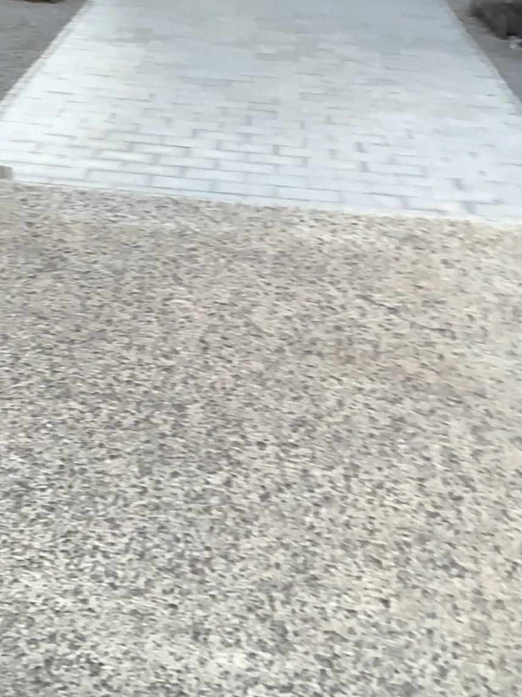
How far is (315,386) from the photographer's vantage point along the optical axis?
2472 millimetres

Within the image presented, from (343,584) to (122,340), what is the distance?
3.19 feet

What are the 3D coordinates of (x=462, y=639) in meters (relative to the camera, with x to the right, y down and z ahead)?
(0.37, 0.54, 1.82)

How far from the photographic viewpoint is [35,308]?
8.76 feet

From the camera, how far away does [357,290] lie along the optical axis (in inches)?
116

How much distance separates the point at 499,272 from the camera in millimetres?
3124

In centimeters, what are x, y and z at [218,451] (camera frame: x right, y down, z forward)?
(-10, 23, 221)

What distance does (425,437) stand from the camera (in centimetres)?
234

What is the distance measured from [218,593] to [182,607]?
0.26 feet

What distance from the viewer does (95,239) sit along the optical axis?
3078 millimetres

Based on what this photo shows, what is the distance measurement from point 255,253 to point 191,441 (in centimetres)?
102

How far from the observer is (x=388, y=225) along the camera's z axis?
3376 mm

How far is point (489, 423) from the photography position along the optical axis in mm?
2411

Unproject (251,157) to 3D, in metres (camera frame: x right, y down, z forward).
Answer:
(-0.04, -0.80, 4.06)

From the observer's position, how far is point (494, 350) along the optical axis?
2.71m
